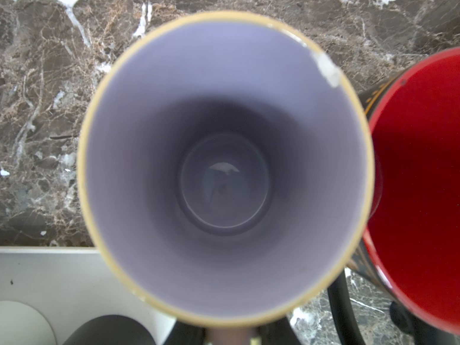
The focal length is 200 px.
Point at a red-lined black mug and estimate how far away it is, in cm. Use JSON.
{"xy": [437, 250], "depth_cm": 11.3}
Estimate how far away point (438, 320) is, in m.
0.072
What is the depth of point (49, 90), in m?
0.171
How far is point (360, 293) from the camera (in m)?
0.185
